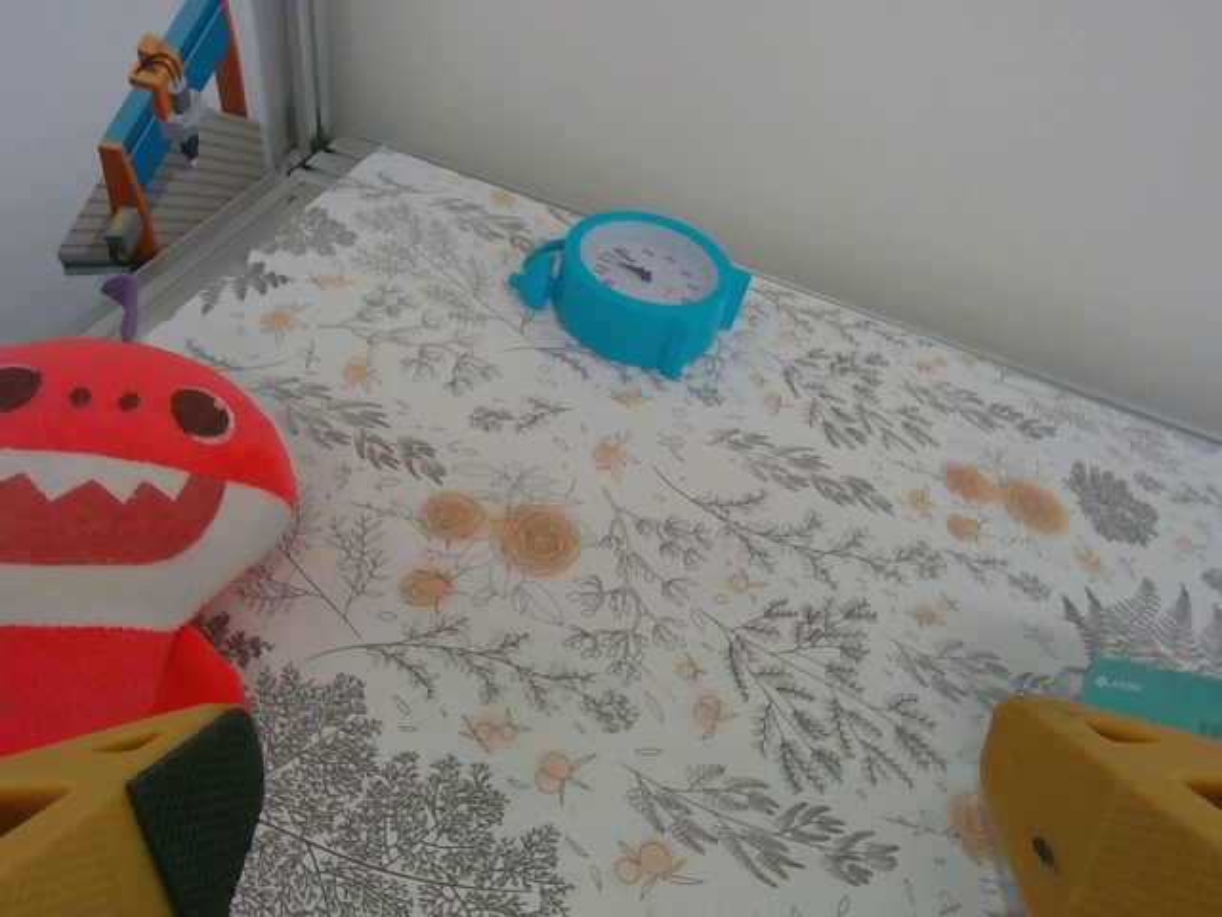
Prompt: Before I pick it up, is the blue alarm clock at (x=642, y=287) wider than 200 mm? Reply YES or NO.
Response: NO

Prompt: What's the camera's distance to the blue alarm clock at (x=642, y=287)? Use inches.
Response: 17.7 in

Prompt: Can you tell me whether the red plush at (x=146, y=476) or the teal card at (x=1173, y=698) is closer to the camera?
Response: the red plush

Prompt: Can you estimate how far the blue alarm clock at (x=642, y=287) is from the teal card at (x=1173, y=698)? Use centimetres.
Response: 32.1 cm

